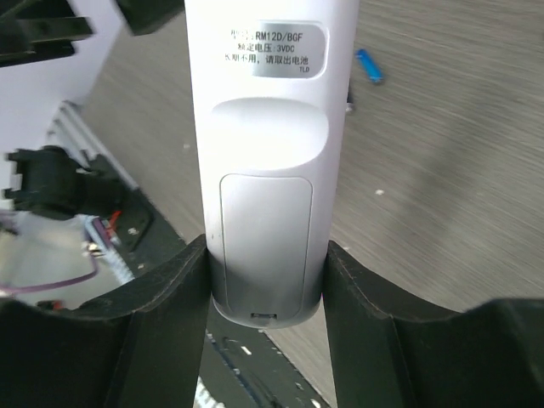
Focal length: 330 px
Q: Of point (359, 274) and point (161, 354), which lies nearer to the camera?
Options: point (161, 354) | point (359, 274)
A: point (161, 354)
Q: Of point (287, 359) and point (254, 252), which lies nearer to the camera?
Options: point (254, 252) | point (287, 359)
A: point (254, 252)
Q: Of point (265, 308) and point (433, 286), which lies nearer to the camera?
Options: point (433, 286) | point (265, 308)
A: point (265, 308)
